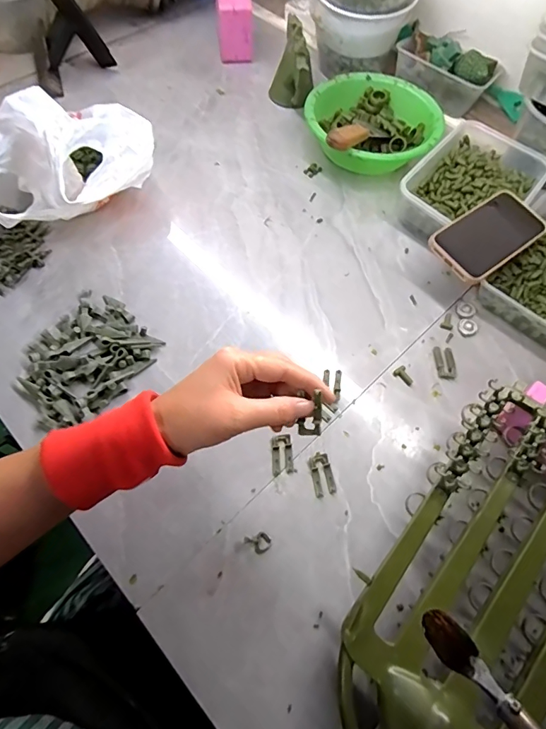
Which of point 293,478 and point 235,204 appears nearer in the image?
point 293,478

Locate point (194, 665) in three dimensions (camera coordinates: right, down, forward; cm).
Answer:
(-6.6, 25.3, 35.9)

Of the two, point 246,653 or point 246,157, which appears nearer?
point 246,653

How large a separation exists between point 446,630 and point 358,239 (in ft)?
1.542

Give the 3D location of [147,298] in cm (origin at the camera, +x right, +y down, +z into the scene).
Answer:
(-15.9, -8.4, 53.2)

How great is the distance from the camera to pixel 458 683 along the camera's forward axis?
1.064ft

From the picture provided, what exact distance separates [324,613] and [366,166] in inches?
22.37

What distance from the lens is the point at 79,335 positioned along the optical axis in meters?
0.494

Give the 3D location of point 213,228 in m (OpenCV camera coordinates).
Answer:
(-0.084, -0.193, 0.593)

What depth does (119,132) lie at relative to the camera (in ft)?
1.748

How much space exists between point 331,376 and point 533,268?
1.006ft

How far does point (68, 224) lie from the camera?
1.893ft

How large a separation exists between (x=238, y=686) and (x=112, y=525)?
17.6 cm

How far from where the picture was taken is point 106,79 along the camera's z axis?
749mm

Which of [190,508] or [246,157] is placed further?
[246,157]

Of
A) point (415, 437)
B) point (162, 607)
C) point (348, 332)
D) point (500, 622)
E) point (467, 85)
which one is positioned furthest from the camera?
point (467, 85)

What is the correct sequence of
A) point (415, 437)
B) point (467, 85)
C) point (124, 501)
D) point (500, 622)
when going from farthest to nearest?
1. point (467, 85)
2. point (415, 437)
3. point (124, 501)
4. point (500, 622)

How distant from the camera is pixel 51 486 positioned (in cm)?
31.3

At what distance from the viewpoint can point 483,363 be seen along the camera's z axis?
514 mm

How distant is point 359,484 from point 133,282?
370mm

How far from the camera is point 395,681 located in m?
0.318

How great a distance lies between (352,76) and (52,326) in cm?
59.7

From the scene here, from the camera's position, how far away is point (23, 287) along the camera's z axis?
1.735 ft
